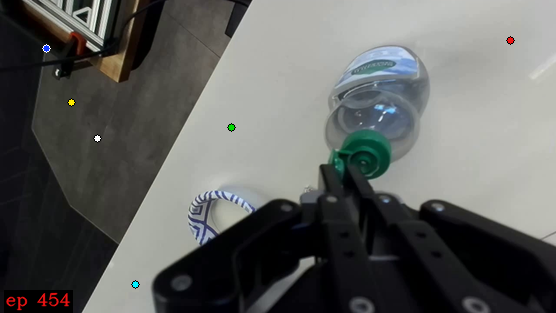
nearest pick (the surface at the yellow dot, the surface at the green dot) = the surface at the green dot
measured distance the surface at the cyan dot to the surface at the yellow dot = 150.2 cm
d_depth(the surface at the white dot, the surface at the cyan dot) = 112.1 cm
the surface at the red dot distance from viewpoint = 32.8 cm
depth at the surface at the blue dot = 65.3 cm
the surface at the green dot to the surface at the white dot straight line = 175.1 cm
